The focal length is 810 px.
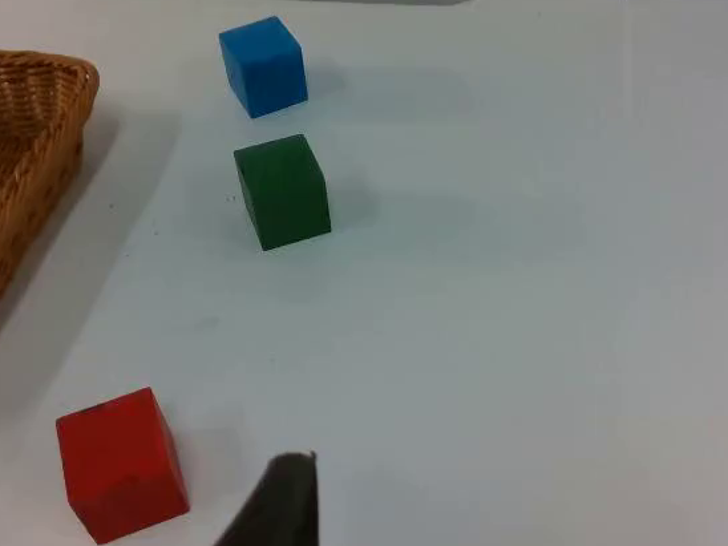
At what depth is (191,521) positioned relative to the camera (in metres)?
0.414

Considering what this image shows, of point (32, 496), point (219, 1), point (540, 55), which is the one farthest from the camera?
point (219, 1)

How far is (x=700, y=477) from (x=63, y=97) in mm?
485

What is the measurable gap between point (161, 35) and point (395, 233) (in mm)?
321

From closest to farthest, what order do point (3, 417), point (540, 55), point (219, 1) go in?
point (3, 417)
point (540, 55)
point (219, 1)

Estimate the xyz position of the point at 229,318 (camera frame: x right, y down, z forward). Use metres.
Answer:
(-0.084, 0.028, 0.502)

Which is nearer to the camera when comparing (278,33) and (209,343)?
(209,343)

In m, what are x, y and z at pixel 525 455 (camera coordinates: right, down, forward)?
(0.085, 0.096, 0.429)

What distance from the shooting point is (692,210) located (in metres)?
0.541

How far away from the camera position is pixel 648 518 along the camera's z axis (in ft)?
1.321

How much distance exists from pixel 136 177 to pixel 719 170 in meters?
0.410

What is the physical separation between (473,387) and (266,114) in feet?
0.958

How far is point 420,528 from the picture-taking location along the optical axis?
15.96 inches

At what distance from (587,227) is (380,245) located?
136 millimetres

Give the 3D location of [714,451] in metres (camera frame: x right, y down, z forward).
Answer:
(0.181, 0.093, 0.425)

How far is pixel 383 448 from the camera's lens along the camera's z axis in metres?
0.436

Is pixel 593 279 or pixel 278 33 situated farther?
pixel 278 33

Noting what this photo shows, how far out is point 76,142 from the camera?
1.889 ft

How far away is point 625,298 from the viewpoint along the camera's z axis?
49.5cm

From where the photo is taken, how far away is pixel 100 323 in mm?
504

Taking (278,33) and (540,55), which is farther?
(540,55)

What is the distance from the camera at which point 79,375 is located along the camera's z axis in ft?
1.573

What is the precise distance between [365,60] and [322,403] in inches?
13.09
